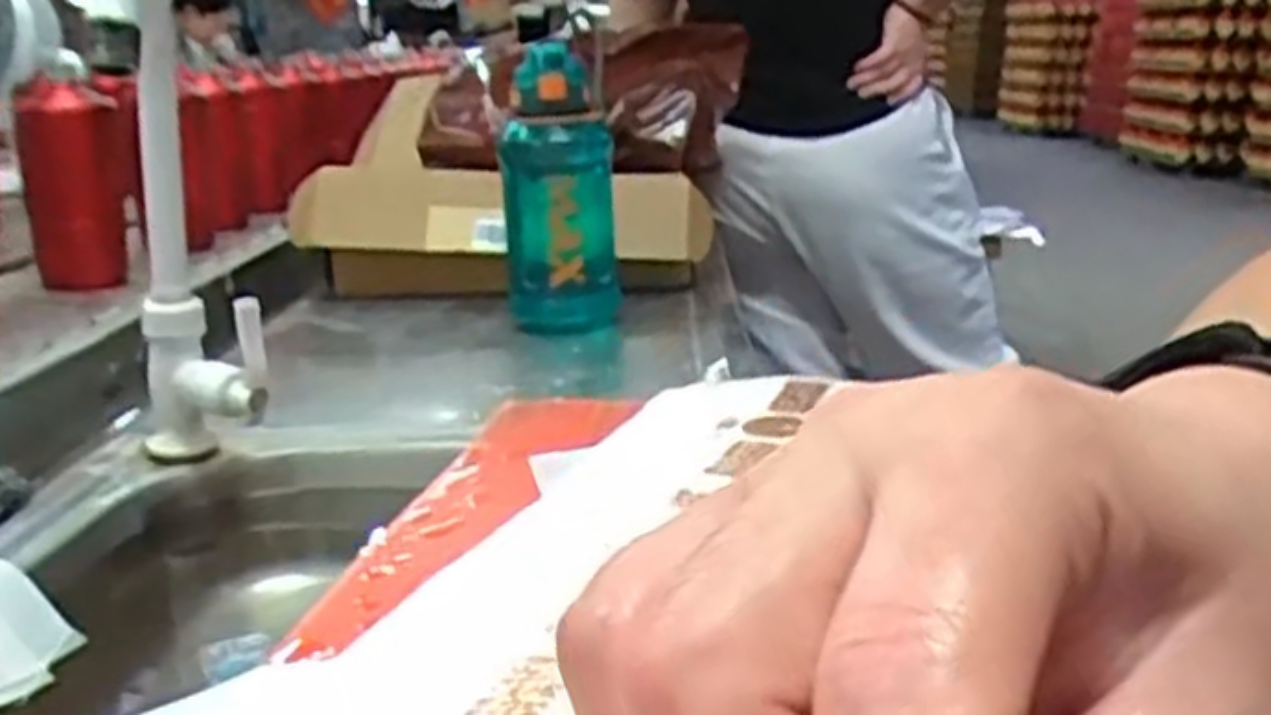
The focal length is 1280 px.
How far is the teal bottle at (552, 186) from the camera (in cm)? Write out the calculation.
Edges: (548, 39), (564, 332)
Real size ~ 24.8 cm
Size in the image = sqrt((564 - 548)**2 + (332 - 39)**2) = 293 px
Depth = focal length * real size / size in the image = 1280 * 24.8 / 293 = 108.3 cm
